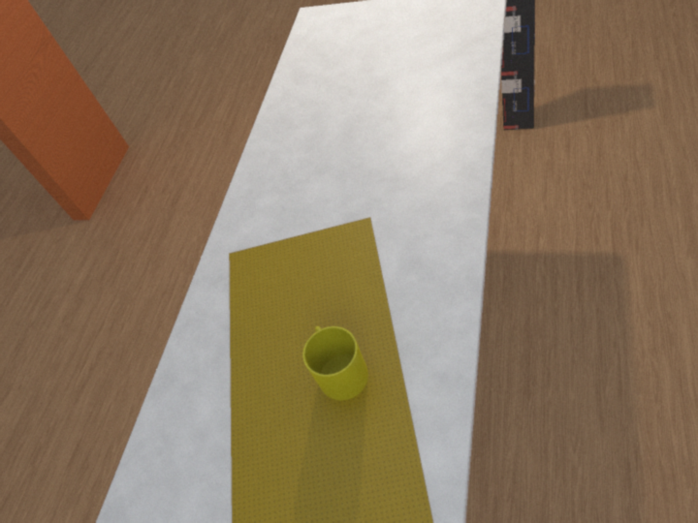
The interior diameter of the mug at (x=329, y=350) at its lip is 8.9 centimetres.
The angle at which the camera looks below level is 51 degrees.
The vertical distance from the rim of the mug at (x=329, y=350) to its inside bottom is 9.6 centimetres.
